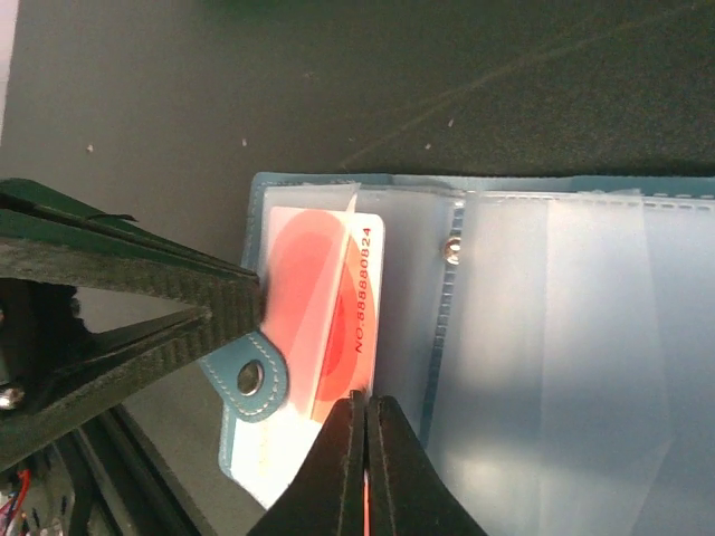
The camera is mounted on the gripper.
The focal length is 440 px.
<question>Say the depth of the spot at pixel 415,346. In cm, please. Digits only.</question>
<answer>10</answer>
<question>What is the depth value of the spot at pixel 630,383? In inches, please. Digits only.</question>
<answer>3</answer>
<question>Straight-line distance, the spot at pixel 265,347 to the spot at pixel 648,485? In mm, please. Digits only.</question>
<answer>92</answer>
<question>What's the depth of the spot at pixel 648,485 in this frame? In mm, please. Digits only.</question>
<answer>75</answer>
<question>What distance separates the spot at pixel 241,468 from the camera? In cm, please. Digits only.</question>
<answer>14</answer>
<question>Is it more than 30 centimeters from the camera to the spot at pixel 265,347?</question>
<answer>no</answer>
